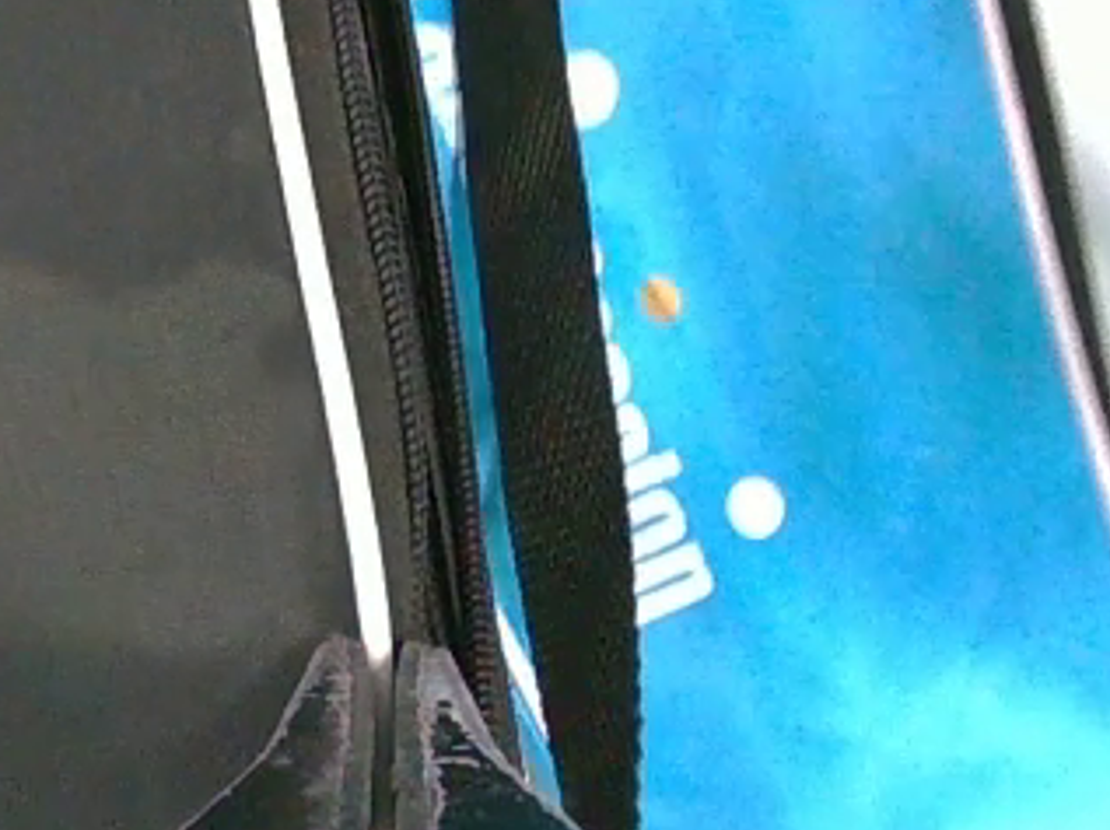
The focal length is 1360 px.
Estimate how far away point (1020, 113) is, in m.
0.235
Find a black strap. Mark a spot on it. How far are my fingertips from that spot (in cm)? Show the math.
Where the fingertips would meet: at (380, 672), depth ≈ 14.9 cm
Black strap: at (562, 495), depth ≈ 21.8 cm
Forward = object depth - fingertip depth = 21.8 - 14.9 = 6.9 cm
Right of the fingertips ≈ 2.8 cm
Down from the fingertips ≈ -2.0 cm
Total distance = √(forward² + right² + down²) = √(6.9² + 2.8² + (-2.0)²) = 7.7 cm
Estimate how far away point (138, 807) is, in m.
0.160
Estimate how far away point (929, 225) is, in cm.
23.4
